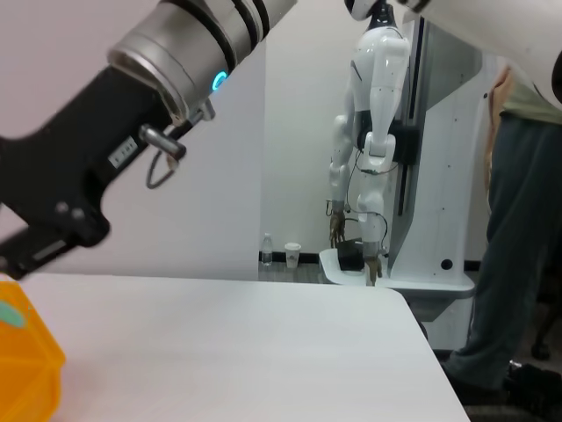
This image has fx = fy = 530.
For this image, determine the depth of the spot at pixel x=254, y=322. Roughly 0.619 m.
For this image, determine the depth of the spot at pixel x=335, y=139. Roughly 2.260 m.
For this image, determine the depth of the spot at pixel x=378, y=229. Roughly 1.801 m.
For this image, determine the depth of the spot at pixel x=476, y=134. Roughly 1.919 m.
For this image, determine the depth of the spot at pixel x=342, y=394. Roughly 0.492 m.
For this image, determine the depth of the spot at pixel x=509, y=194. Roughly 1.540 m.
